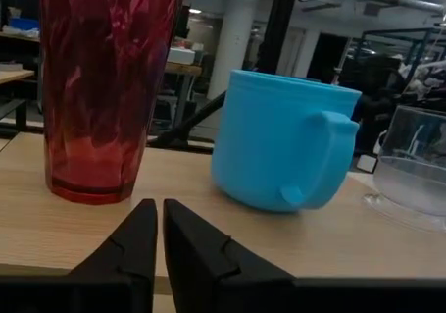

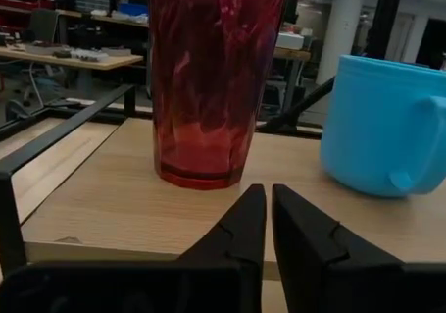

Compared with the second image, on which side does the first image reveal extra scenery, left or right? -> right
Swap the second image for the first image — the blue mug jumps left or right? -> left
